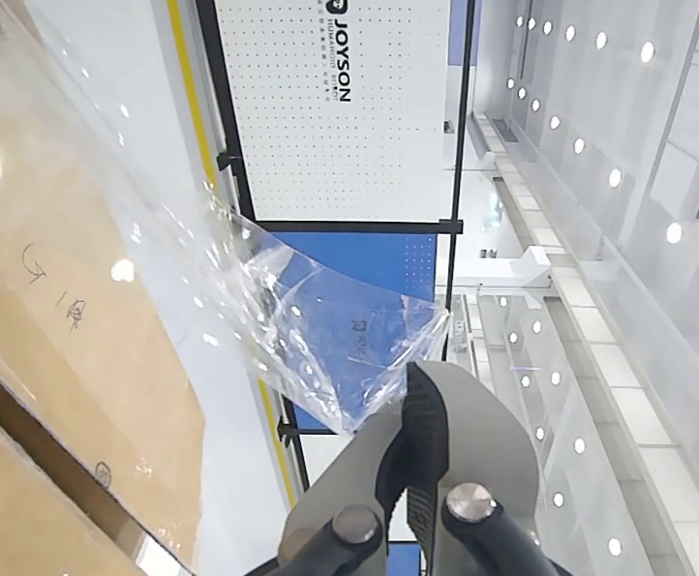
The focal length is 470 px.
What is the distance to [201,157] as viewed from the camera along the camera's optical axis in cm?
231.3

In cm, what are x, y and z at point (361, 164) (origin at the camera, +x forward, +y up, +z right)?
(241.6, 56.1, 4.9)

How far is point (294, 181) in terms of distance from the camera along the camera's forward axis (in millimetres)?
2512

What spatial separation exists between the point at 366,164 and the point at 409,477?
2387 mm

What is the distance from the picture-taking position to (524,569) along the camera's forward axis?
0.062 meters

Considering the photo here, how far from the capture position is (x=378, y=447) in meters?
0.101

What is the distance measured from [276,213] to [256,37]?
78.0cm

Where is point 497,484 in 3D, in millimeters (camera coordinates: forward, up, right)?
(80, -37, 26)

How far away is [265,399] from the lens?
307.5 centimetres

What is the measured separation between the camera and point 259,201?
259.2 centimetres

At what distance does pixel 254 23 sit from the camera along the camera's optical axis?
86.17 inches

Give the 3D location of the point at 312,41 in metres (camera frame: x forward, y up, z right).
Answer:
(2.185, 1.000, -0.156)

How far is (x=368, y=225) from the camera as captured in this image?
2.567 metres

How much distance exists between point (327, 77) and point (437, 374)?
2329 millimetres

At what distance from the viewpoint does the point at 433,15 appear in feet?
6.753

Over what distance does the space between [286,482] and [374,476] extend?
363.3 centimetres

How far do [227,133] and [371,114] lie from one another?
679 mm
